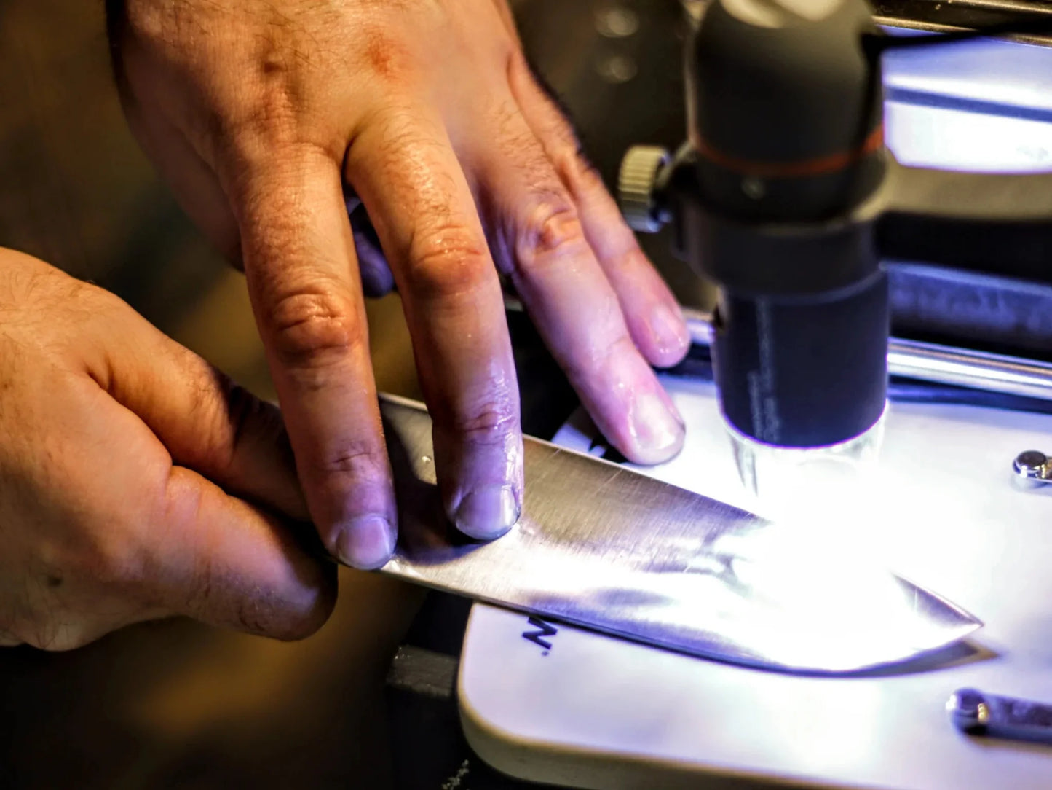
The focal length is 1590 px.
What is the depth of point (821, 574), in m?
0.34
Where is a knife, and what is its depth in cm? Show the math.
Location: (662, 563)
Opposite edges: (397, 496), (961, 640)
Apparent size = √((961 − 397)² + (640 − 496)²) = 582 px
Real size ≈ 12.5 cm
Distance from the camera = focal length × real size ÷ apparent size = 1590 × 12.5 ÷ 582 = 34.1 cm
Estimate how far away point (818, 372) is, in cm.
28.5
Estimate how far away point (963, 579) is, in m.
0.34
